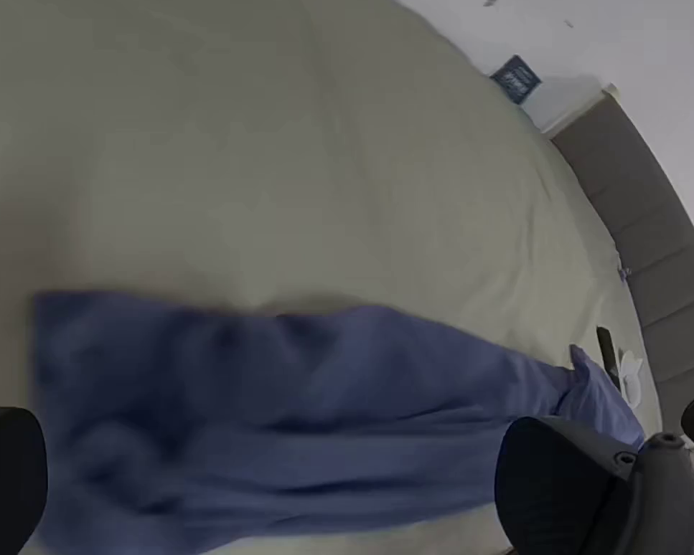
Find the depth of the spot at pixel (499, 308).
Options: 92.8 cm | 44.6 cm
44.6 cm

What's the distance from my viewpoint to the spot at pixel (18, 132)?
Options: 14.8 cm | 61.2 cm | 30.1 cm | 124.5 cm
14.8 cm

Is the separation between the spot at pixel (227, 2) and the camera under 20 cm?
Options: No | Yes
No

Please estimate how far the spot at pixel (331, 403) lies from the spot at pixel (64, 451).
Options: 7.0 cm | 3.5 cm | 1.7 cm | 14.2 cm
14.2 cm

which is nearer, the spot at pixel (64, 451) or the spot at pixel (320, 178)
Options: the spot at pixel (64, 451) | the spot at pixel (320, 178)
the spot at pixel (64, 451)

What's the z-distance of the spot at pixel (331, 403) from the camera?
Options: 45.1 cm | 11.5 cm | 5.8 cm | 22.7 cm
22.7 cm

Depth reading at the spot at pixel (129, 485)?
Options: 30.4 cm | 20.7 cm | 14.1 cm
14.1 cm

